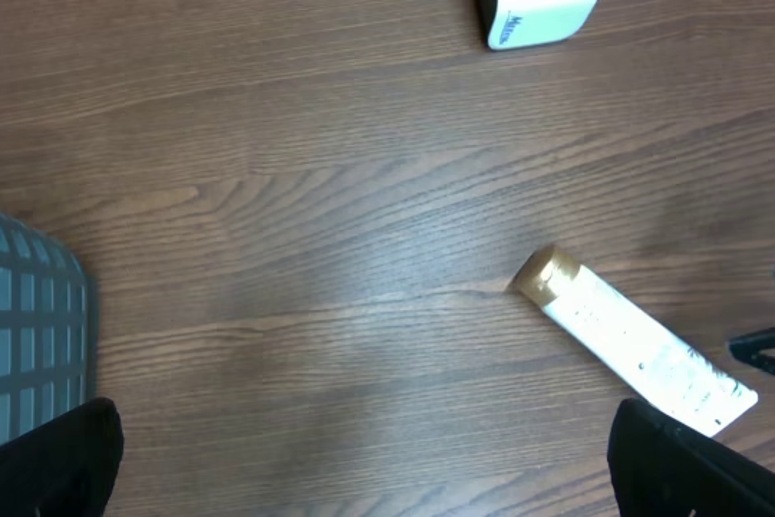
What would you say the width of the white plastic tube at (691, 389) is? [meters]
0.049
